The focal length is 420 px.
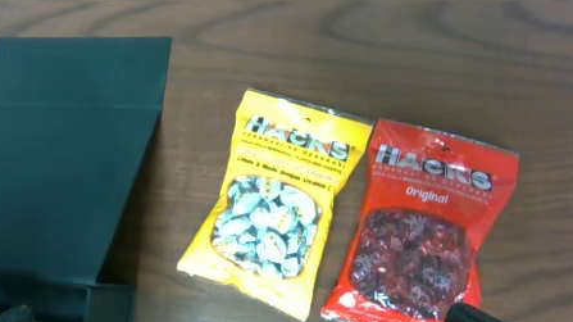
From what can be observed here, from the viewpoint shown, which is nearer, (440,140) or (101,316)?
(101,316)

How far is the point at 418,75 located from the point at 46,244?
0.343 meters

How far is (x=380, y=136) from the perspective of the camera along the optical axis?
1.179 ft

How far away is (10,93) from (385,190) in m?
0.376

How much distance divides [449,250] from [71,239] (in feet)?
0.920

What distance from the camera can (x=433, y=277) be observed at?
1.034 feet

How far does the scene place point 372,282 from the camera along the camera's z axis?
31.9cm

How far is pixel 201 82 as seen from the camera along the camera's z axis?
1.308 feet

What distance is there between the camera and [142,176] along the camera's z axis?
1.220 feet

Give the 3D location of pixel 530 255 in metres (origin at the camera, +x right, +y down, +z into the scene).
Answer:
(0.191, 0.076, 0.350)

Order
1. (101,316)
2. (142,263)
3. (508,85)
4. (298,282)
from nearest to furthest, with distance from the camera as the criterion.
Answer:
1. (101,316)
2. (298,282)
3. (142,263)
4. (508,85)

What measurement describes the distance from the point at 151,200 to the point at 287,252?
0.133 metres

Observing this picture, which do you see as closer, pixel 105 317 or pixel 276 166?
pixel 105 317

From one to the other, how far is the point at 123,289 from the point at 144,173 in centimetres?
10.7

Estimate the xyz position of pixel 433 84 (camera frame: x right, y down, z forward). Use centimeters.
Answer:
(13.0, -6.8, 39.4)

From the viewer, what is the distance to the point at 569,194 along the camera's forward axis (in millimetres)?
363

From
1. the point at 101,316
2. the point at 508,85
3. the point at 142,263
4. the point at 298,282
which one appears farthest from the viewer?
the point at 508,85

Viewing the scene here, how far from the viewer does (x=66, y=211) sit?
1.001 ft

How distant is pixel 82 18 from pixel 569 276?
501 mm

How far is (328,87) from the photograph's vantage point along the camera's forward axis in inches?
15.54

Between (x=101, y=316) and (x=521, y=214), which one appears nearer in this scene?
(x=101, y=316)

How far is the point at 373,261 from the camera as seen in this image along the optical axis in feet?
1.061

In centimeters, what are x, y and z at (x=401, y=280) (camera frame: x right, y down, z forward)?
(8.4, 8.9, 31.6)
